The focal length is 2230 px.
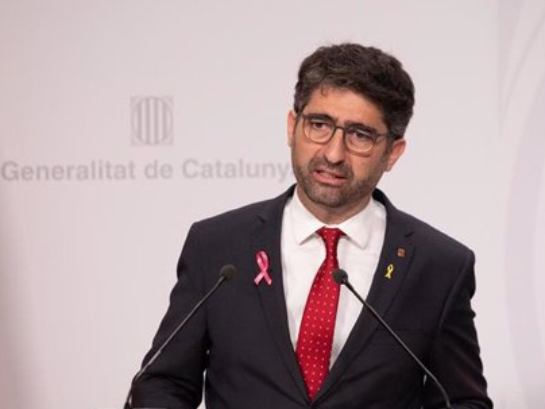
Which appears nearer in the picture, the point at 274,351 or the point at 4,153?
the point at 274,351

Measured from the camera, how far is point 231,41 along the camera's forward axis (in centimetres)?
815

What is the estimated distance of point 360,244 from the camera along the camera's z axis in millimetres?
5636

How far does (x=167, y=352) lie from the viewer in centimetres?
548

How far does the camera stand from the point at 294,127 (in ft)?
18.6

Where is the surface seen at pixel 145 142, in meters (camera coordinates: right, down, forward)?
(-0.46, -0.22, 8.12)

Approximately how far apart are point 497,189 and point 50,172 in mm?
1621

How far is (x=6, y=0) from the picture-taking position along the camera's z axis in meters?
8.17

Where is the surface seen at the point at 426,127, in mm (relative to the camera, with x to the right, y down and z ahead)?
(561, -279, 8098)

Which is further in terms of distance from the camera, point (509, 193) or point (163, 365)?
point (509, 193)

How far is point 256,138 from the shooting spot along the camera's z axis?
8.11m

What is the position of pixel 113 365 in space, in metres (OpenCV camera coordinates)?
(-0.57, 0.58, 8.09)

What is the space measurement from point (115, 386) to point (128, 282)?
38 centimetres

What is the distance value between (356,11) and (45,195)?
131cm

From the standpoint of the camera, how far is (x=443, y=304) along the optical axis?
5.68 meters

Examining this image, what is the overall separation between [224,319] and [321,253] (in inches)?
12.4

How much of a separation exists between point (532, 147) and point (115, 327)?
64.8 inches

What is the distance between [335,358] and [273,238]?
14.7 inches

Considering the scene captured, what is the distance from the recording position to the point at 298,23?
321 inches

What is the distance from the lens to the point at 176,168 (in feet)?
26.7
